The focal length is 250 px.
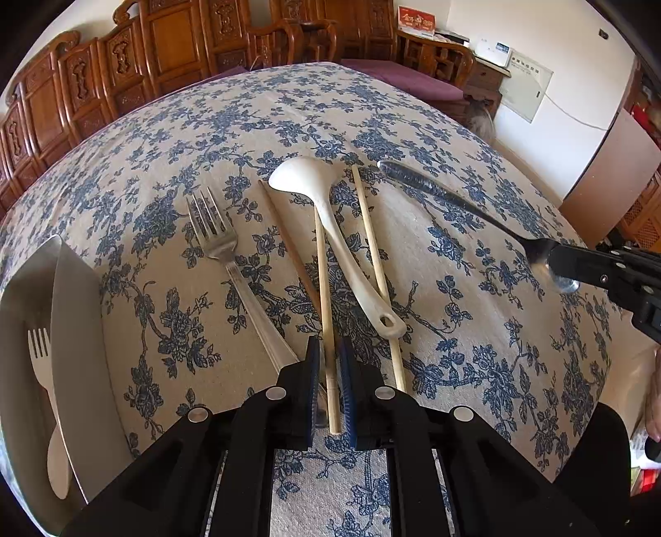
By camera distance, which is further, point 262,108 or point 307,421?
point 262,108

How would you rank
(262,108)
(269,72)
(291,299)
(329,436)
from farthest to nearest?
(269,72)
(262,108)
(291,299)
(329,436)

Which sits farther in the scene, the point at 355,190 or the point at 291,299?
the point at 355,190

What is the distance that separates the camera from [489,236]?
0.613 ft

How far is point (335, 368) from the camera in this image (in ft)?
0.422

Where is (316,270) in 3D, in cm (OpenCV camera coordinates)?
(-0.8, -0.6, 16.0)

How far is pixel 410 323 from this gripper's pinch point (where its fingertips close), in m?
0.051

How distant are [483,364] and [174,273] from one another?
0.698ft

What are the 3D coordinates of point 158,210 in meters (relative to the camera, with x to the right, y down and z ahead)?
(-0.152, -0.062, 0.182)

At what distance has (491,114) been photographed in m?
1.129

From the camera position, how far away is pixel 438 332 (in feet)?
0.467

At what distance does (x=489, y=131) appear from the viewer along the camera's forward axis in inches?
46.49

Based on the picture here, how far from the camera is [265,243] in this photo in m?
0.168

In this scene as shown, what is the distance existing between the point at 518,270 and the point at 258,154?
0.861ft

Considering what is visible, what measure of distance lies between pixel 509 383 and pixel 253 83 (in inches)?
22.48

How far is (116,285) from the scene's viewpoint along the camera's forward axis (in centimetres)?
14.4

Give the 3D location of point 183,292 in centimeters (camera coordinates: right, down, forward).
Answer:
(-9.6, 0.8, 14.6)

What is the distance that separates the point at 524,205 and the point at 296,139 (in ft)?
0.881

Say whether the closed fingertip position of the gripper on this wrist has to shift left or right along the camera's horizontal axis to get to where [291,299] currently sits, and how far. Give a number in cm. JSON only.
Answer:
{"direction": "left", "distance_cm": 2.2}

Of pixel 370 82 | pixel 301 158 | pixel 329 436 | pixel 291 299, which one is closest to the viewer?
pixel 329 436

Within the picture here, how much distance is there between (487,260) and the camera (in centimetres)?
17.4

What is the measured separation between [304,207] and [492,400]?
188mm

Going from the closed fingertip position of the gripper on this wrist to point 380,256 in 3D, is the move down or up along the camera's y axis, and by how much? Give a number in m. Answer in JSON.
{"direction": "up", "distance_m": 0.051}

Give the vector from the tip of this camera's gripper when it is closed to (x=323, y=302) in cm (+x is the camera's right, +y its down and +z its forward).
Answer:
(-0.4, -2.3, 1.4)

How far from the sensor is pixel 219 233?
17.0 cm

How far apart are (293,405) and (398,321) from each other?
7.9cm

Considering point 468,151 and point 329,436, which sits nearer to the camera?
point 329,436
